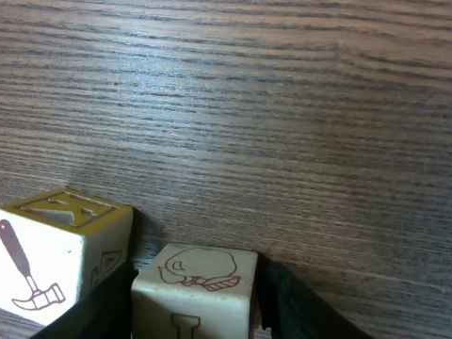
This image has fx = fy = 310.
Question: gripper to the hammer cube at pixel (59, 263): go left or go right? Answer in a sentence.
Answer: It's left for the hammer cube at pixel (59, 263).

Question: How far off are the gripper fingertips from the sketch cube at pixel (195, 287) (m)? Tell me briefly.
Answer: About 0.020 m straight-line.

